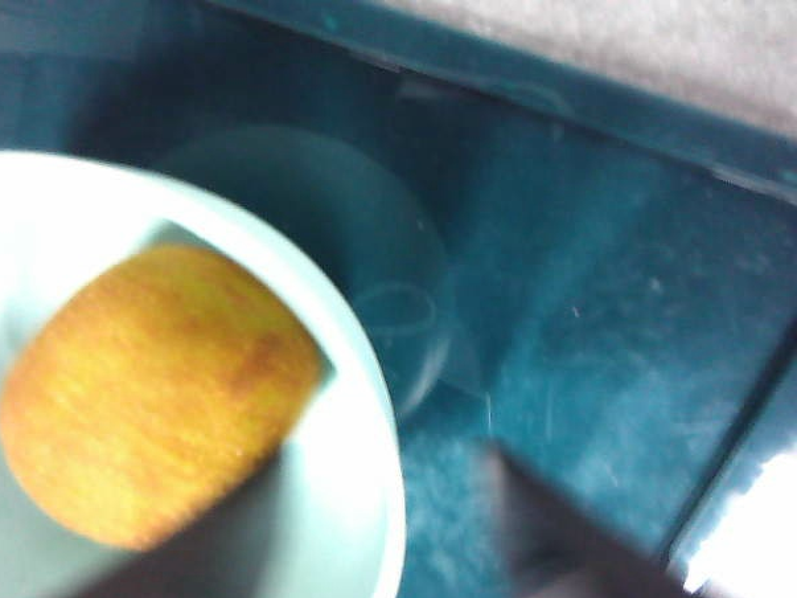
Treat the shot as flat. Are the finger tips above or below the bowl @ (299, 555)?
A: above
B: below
A
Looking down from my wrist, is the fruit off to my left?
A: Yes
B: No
A
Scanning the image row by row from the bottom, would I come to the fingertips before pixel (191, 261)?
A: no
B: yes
B
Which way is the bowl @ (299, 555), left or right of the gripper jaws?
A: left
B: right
A
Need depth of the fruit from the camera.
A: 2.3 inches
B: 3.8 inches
B
